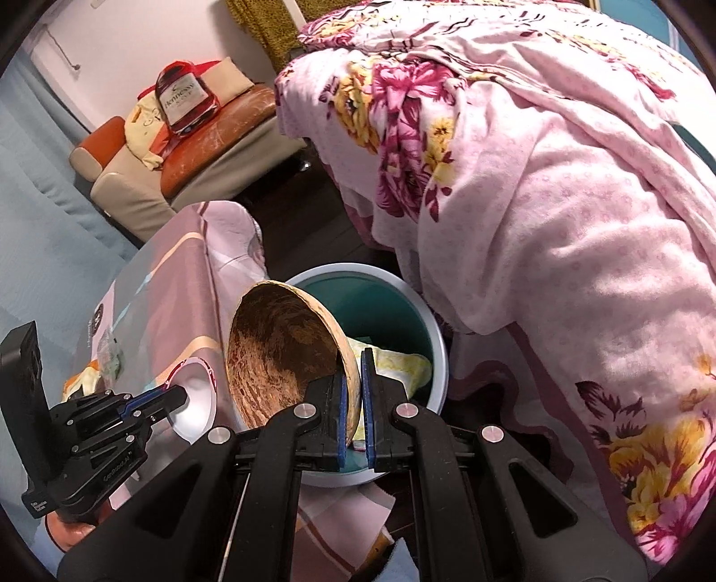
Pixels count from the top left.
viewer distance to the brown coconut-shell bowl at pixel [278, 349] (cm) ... 16
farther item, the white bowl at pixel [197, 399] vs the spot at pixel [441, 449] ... white bowl at pixel [197, 399]
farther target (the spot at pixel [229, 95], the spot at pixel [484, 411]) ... spot at pixel [229, 95]
